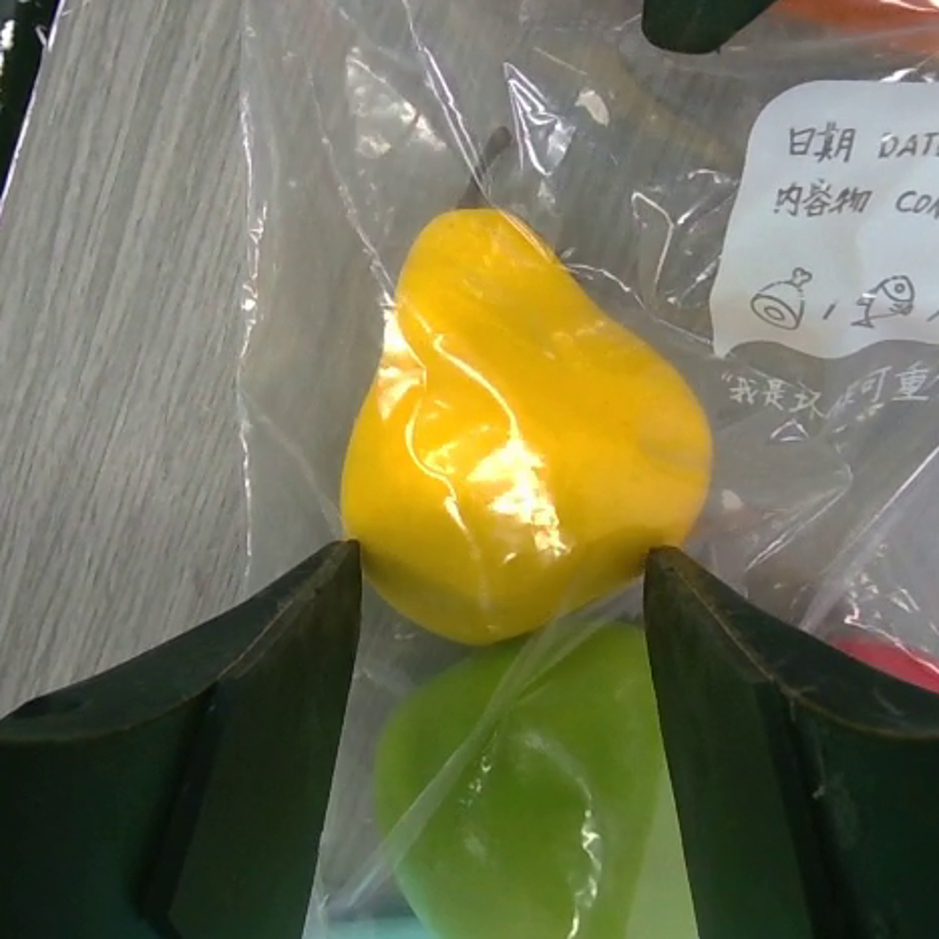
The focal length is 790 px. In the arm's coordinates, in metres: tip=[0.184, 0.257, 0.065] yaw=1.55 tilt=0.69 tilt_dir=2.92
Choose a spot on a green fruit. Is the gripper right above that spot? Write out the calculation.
Green fruit: pixel (525, 803)
Spot straight below the gripper: (500, 560)
Gap right in the picture ≈ 0.002 m
Gap up in the picture ≈ -0.044 m
Picture right, in the arm's axes = (cos(yaw), sin(yaw)) = (cos(1.55), sin(1.55)) = (0.021, 1.000)
Picture up, in the arm's axes = (-sin(yaw), cos(yaw)) = (-1.000, 0.021)
Move = gap right * picture right + gap up * picture up = 0.002 * (0.021, 1.000) + (-0.044) * (-1.000, 0.021) = (0.044, 0.001) m
Target = tip + move = (0.184, 0.257) + (0.044, 0.001) = (0.228, 0.258) m
Distance to move = sqrt(0.044^2 + 0.001^2) = 0.044 m
Lined up (within 0.02 m)? 0.044 >= 0.02, so no
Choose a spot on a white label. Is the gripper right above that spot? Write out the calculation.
White label: pixel (927, 214)
Spot straight below the gripper: (500, 560)
Gap right in the picture ≈ 0.079 m
Gap up in the picture ≈ 0.064 m
Picture right, in the arm's axes = (cos(yaw), sin(yaw)) = (cos(1.55), sin(1.55)) = (0.021, 1.000)
Picture up, in the arm's axes = (-sin(yaw), cos(yaw)) = (-1.000, 0.021)
Move = gap right * picture right + gap up * picture up = 0.079 * (0.021, 1.000) + 0.064 * (-1.000, 0.021) = (-0.062, 0.080) m
Target = tip + move = (0.184, 0.257) + (-0.062, 0.080) = (0.122, 0.337) m
Distance to move = sqrt((-0.062)^2 + 0.080^2) = 0.101 m
Lined up (within 0.02 m)? 0.101 >= 0.02, so no
